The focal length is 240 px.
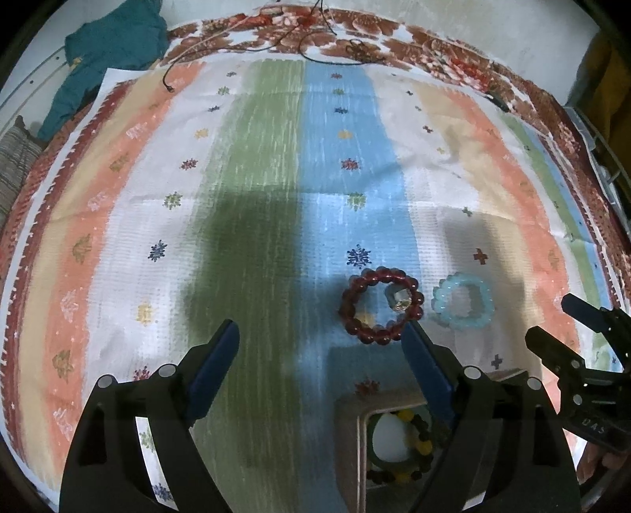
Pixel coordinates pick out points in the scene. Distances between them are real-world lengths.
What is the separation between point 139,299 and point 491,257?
14.41 inches

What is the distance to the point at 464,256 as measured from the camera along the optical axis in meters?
0.226

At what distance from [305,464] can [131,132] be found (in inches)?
18.87

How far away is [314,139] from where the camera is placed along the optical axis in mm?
272

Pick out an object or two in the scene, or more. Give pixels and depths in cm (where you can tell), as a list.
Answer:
- open metal box [349,434]
- teal garment [106,59]
- striped cloth [256,166]: 24.5 cm
- dark red bead bracelet [380,306]
- pale blue bead bracelet [463,300]

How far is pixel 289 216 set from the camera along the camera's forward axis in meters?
0.223

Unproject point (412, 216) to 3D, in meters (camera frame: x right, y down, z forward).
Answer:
(0.097, -0.046, 0.238)

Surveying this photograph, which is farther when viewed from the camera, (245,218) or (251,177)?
(251,177)

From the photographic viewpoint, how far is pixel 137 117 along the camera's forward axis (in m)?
0.274

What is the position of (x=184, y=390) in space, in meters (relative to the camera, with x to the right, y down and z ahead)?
(-0.045, 0.043, 0.063)

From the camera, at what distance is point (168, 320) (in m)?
0.169

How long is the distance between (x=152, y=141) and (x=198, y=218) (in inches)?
7.02

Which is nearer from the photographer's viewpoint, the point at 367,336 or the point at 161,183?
the point at 367,336

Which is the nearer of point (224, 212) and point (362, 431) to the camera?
point (362, 431)

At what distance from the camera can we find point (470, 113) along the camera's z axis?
1.234ft

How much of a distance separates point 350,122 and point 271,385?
324 mm

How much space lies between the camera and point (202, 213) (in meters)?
0.213

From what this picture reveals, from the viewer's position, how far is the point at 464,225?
241 mm
